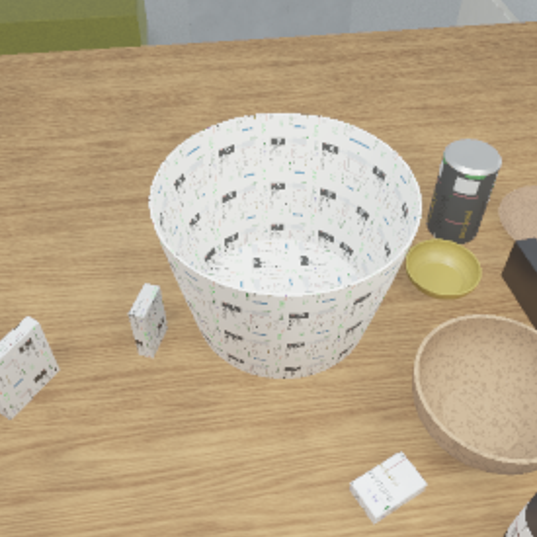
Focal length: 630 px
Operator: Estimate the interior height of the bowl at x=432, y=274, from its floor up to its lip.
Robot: 2.3 cm
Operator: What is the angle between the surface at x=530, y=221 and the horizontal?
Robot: 0°
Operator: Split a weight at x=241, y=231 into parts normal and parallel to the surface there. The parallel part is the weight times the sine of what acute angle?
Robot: 79°
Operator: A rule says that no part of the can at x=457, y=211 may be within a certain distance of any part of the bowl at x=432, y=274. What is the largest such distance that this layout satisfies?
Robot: 1.8 cm
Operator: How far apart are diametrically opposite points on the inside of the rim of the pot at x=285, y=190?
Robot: 25.4 cm
